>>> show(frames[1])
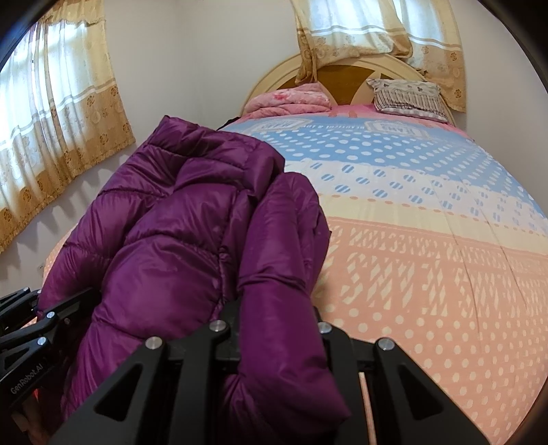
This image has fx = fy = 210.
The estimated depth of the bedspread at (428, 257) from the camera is 8.5 inches.
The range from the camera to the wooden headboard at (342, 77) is 49.3 inches.
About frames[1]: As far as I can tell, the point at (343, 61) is 45.2 inches from the camera.
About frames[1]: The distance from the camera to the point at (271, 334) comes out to 2.5 inches.
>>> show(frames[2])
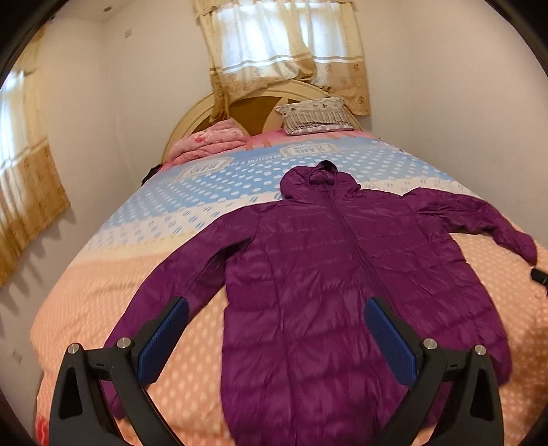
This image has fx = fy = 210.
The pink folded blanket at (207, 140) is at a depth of 53.4 inches.
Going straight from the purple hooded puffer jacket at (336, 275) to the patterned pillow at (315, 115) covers 62.7 inches.
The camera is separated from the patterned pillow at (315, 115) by 58.8 inches.
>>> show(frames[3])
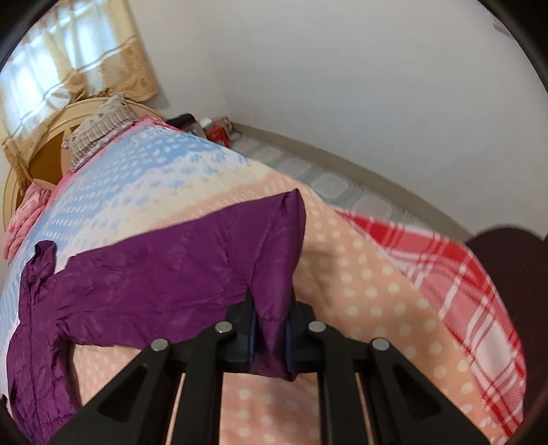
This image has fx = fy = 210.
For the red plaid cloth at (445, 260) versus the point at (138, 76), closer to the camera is the red plaid cloth at (445, 260).
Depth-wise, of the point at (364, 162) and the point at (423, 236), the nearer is the point at (423, 236).
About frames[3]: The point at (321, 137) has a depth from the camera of 46.3 inches.
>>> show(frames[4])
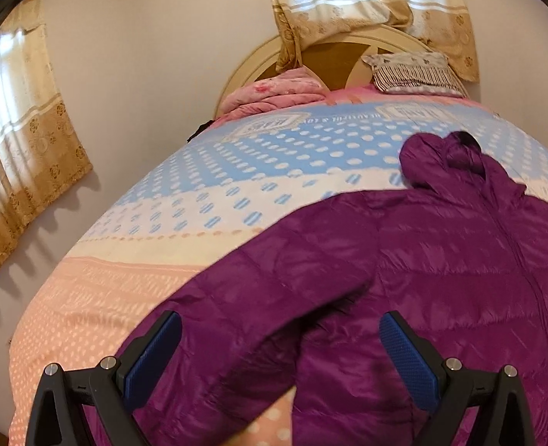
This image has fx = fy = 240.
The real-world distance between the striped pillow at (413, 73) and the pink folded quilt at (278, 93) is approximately 32.6 inches.
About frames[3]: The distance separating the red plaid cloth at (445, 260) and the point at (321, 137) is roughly 46.5 inches.
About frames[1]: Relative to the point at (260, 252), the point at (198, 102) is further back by 71.3 inches.
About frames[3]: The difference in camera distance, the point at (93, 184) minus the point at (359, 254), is 14.6 inches.
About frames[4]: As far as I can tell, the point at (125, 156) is 60.7 inches from the camera.
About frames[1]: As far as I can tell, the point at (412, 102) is 38.0 inches from the camera.
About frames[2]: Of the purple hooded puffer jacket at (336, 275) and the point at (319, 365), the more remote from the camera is the purple hooded puffer jacket at (336, 275).
